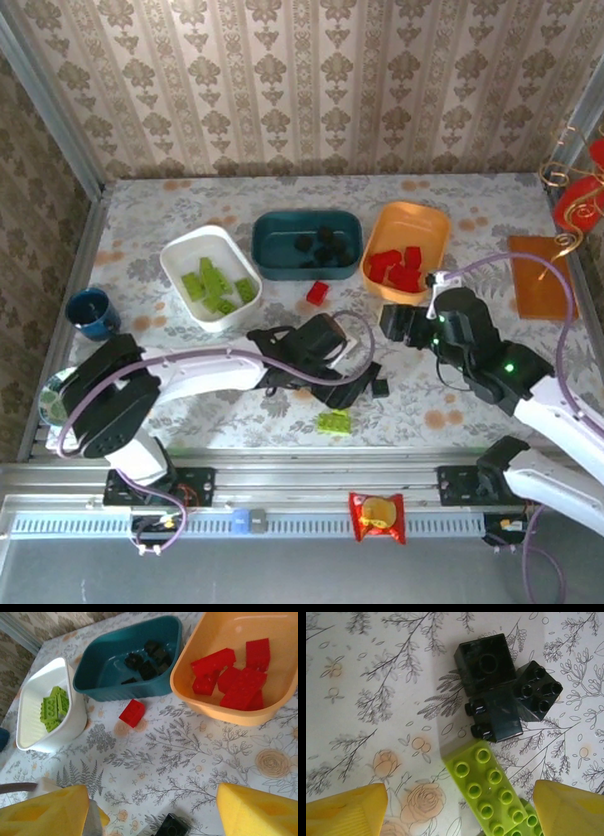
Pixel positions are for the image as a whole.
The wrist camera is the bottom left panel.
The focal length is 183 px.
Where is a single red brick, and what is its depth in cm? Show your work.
Pixel: (132, 712)
Edge pixels: (126, 723), (140, 702)
Apparent span = √((140 - 126)² + (723 - 702)²) = 25 px
True span ≈ 4.8 cm
Distance = focal length × true span / apparent span = 183 × 4.8 / 25 = 35.1 cm
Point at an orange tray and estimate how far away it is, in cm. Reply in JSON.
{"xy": [223, 712], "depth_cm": 22.7}
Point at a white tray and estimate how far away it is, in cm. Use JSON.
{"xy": [32, 705], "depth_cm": 49.4}
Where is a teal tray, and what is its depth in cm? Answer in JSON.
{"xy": [121, 687], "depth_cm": 32.8}
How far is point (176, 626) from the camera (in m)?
0.35
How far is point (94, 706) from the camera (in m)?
0.44
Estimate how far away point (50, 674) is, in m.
0.51
